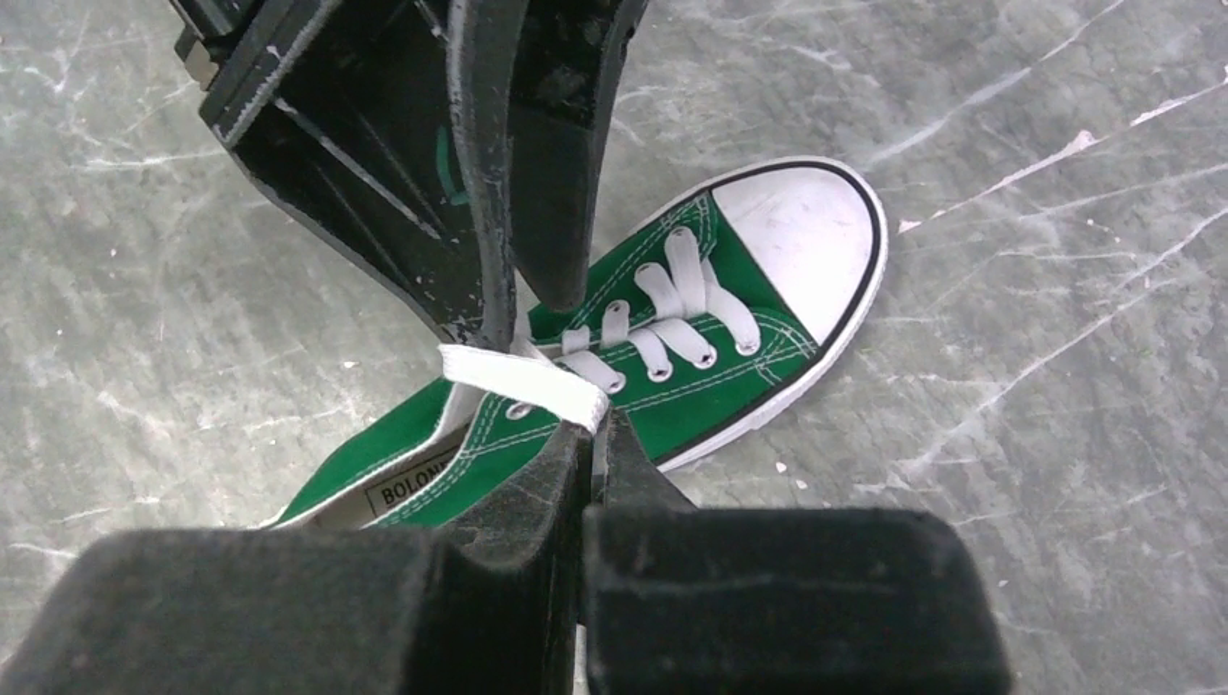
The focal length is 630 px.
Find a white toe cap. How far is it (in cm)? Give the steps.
Position in the image: (804, 210)
Opposite edges: (773, 168), (867, 304)
Size in pixels = sqrt((867 - 773)**2 + (304 - 168)**2) = 165 px
Physical size ~ 6.2 cm
Distance = focal length * physical size / size in pixels = 630 * 6.2 / 165 = 23.7 cm
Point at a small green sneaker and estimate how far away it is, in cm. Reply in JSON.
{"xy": [718, 317], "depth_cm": 22.5}
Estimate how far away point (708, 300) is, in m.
0.226
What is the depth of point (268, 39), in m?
0.115
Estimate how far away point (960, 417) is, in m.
0.258
